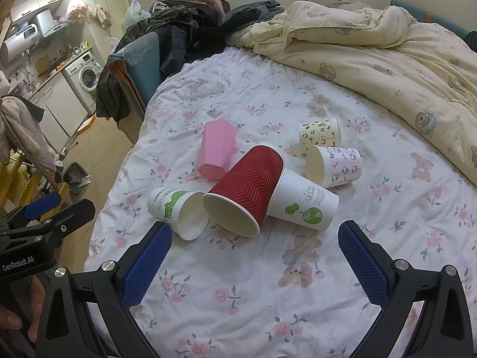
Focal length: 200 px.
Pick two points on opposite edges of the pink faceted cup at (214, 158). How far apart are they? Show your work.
True size ≈ 11.4 cm
Edges: (210, 180), (223, 119)
Size in pixels = √((223 − 210)² + (180 − 119)²) = 62 px
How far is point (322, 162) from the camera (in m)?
0.260
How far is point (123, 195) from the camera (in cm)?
32.1
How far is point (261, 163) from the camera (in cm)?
28.4
